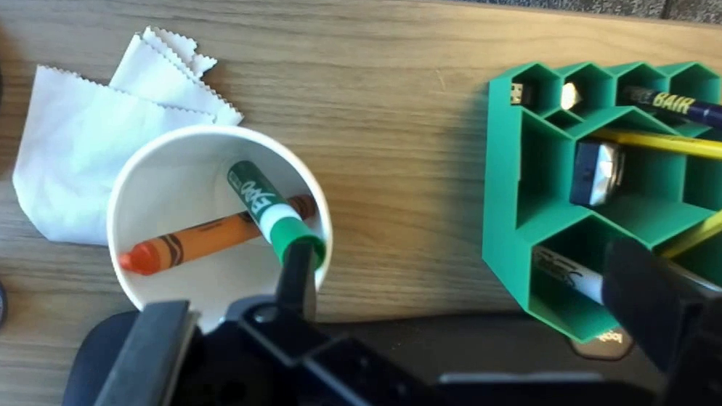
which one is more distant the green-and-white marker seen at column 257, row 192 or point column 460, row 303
Point column 460, row 303
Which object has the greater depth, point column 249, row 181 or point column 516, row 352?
Point column 516, row 352
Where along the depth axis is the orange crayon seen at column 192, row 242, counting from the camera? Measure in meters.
0.231 meters
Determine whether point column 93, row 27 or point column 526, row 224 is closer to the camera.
Point column 526, row 224
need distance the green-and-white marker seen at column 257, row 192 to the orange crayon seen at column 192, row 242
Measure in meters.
0.038 meters
